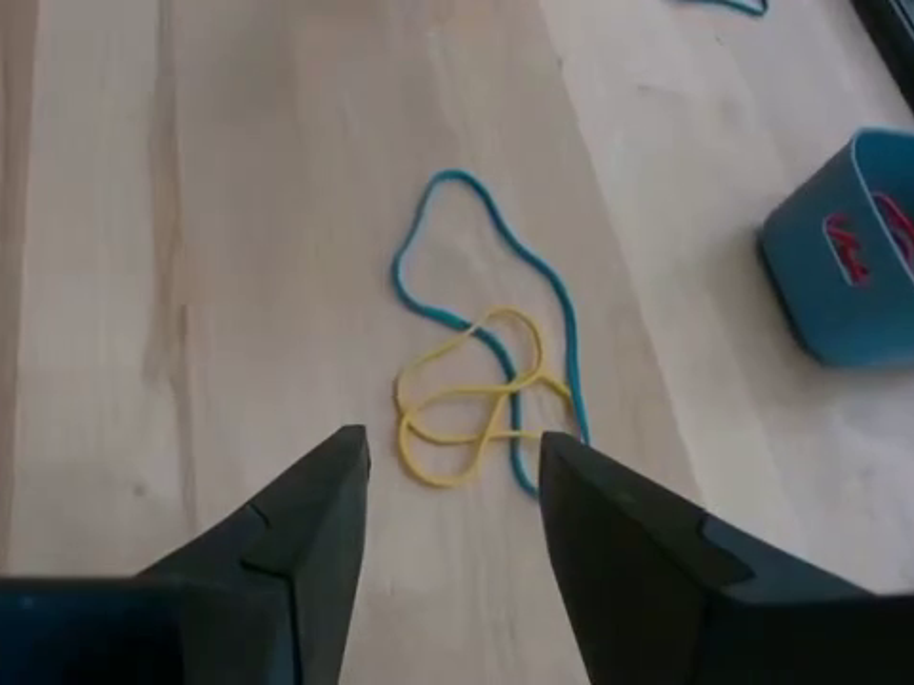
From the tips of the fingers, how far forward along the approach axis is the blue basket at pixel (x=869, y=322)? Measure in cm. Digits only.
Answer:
15.4
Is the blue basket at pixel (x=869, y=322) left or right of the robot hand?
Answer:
right
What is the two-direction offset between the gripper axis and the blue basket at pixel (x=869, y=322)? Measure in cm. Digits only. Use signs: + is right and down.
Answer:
(19.0, 2.6)
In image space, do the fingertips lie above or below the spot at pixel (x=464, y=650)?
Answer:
above
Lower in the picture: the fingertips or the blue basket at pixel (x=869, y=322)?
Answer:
the fingertips
